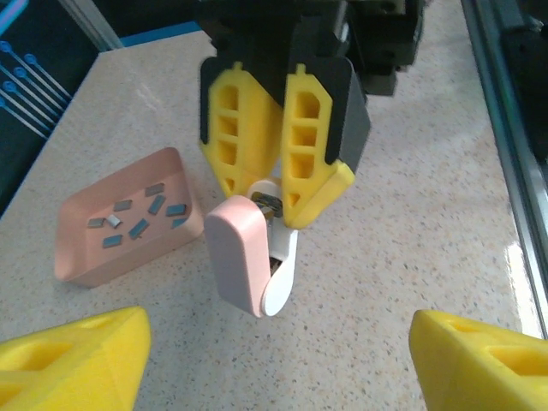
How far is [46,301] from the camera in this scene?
418 mm

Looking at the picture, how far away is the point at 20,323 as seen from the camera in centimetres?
41.2

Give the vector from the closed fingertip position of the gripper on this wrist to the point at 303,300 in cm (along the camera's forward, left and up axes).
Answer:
(23.3, -2.8, -5.9)

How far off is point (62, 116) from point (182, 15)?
0.322m

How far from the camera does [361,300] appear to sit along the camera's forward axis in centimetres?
30.9

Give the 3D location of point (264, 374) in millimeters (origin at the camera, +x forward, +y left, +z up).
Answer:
(301, 9, -154)

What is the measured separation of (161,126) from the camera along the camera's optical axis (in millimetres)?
534

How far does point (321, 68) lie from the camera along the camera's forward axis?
124 mm

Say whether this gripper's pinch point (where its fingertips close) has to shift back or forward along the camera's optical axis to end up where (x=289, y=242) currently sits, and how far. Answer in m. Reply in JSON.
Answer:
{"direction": "forward", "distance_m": 0.064}

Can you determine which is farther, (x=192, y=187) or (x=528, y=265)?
(x=192, y=187)

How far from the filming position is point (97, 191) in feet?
1.472

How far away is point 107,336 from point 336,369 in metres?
0.258

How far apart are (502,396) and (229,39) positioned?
14.9cm

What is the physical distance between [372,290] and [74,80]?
732 millimetres

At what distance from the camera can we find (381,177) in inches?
14.56

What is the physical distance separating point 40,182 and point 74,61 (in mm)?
309

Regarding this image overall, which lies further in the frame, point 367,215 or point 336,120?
point 367,215

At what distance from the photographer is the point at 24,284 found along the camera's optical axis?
0.444 meters

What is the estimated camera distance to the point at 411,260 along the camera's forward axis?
315 millimetres

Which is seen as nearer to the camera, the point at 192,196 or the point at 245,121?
the point at 245,121

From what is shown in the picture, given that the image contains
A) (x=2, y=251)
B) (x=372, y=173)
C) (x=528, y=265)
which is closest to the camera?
(x=528, y=265)

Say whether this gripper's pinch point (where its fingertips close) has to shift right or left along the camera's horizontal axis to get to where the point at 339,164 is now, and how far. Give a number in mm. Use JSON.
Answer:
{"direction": "right", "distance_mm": 24}

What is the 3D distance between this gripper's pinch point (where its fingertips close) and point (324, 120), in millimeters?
78

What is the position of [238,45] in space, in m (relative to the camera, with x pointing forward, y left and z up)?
(0.141, 0.015, 0.068)

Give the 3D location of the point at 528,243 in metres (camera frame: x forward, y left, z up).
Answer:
(0.293, -0.226, -0.034)

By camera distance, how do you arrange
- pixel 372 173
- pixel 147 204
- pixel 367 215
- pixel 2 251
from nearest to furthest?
pixel 367 215 < pixel 372 173 < pixel 147 204 < pixel 2 251

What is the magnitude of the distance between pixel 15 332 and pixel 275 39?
47.2 cm
